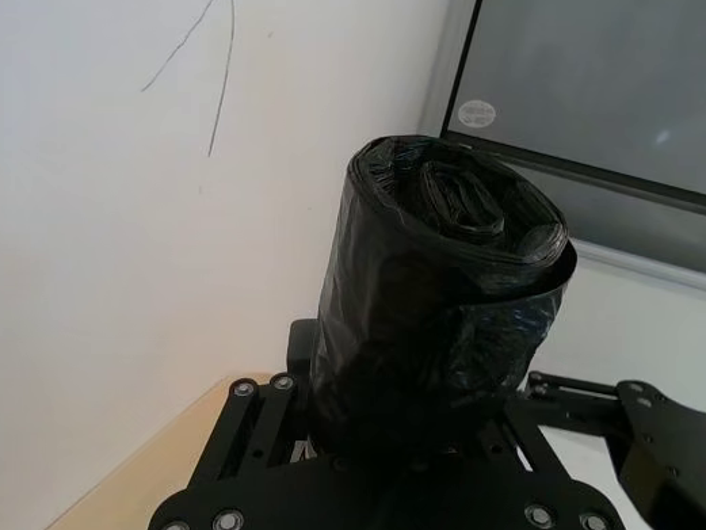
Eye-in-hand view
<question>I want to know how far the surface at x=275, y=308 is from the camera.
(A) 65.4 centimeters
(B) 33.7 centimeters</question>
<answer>(A) 65.4 centimeters</answer>
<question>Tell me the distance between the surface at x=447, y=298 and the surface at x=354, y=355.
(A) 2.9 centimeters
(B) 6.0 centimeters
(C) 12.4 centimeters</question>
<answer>(A) 2.9 centimeters</answer>
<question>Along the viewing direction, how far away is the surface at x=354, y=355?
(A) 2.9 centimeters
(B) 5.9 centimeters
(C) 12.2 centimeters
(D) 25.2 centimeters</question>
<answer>(C) 12.2 centimeters</answer>
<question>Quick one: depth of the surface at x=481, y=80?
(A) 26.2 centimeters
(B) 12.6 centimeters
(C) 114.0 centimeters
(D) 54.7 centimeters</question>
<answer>(C) 114.0 centimeters</answer>
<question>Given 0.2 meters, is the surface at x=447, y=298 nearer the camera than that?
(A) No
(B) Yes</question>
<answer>(B) Yes</answer>
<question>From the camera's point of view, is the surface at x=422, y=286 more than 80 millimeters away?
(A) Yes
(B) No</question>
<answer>(A) Yes</answer>
